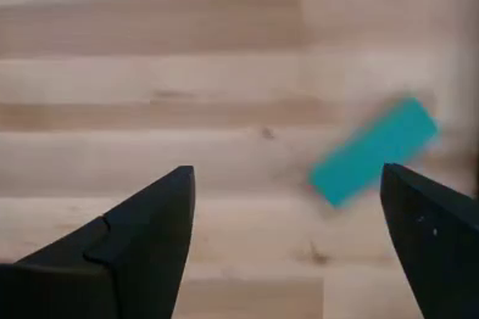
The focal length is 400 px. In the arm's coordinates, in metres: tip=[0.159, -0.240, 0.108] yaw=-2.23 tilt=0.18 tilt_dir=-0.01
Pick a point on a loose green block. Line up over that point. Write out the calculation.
Loose green block: at (373, 151)
Where the gripper would land: (296, 99)
Gap right in the image ≈ 0.046 m
Gap up in the image ≈ -0.030 m
Image right, in the arm's axes = (cos(yaw), sin(yaw)) = (cos(-2.23), sin(-2.23)) = (-0.612, -0.790)
Image up, in the arm's axes = (-sin(yaw), cos(yaw)) = (0.790, -0.612)
Move = gap right × image right + gap up × image up = 0.046 × (-0.612, -0.790) + (-0.030) × (0.790, -0.612) = (-0.052, -0.018) m
Target = tip + move = (0.159, -0.240) + (-0.052, -0.018) = (0.107, -0.258) m
Length of the move = √((-0.052)² + (-0.018)²) = 0.055 m
Lined up before moving (within 0.02 m)? 0.055 ≥ 0.02, so no
